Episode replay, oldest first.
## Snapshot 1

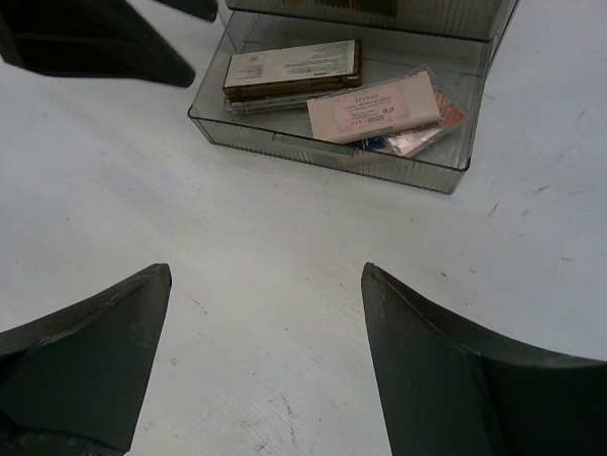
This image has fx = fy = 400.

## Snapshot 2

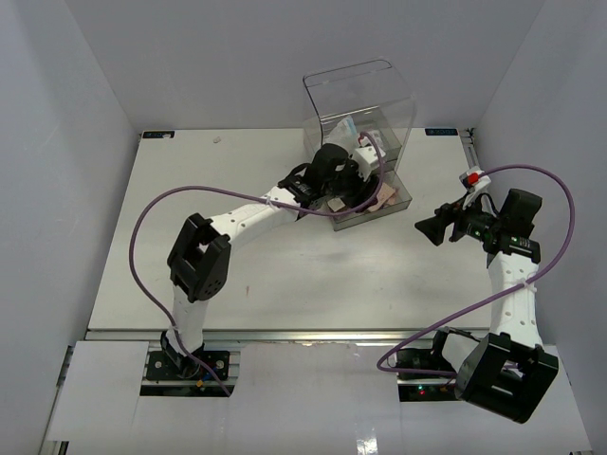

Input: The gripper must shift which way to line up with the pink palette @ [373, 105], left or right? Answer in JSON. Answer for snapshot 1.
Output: {"result": "right"}
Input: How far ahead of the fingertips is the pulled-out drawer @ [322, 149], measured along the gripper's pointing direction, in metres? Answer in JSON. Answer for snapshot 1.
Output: {"result_m": 0.183}
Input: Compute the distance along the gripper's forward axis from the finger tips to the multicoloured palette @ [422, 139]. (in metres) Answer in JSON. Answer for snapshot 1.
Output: {"result_m": 0.188}
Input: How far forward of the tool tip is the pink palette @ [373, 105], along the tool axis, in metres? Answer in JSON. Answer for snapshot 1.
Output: {"result_m": 0.213}
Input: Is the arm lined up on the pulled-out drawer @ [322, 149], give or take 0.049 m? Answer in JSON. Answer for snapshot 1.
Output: {"result": false}
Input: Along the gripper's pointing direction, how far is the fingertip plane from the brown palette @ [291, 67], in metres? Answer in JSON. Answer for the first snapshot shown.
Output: {"result_m": 0.266}
